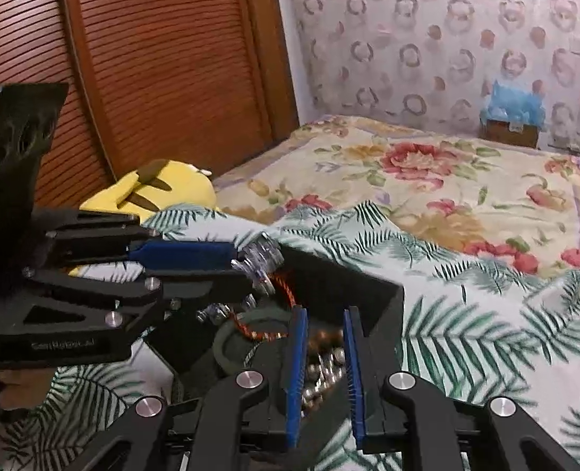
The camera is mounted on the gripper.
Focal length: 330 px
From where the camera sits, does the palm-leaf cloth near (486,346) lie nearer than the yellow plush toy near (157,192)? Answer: Yes
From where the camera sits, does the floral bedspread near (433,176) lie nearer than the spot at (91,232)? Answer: No
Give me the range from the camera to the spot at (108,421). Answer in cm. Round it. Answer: The range from the camera to the spot at (108,421) is 21 centimeters.
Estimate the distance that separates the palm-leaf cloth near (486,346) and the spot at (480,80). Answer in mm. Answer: The distance from the palm-leaf cloth near (486,346) to the spot at (480,80) is 1890 millimeters.
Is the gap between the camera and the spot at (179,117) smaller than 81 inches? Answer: Yes
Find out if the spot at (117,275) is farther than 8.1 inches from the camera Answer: Yes
